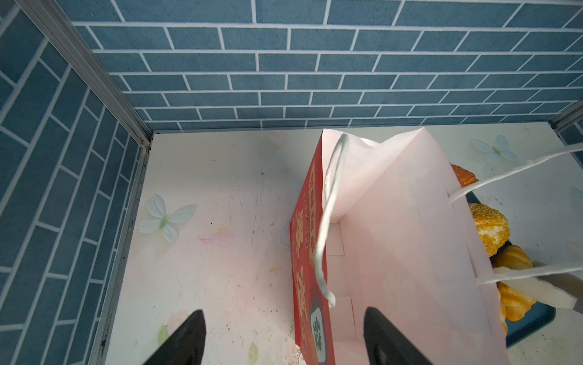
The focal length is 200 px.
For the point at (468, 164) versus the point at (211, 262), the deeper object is the point at (468, 164).
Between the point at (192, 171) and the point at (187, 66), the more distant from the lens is the point at (192, 171).
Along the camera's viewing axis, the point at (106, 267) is 17.0 inches out.
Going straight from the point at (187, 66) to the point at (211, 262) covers 14.5 inches.
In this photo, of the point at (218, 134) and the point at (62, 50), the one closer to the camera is the point at (62, 50).
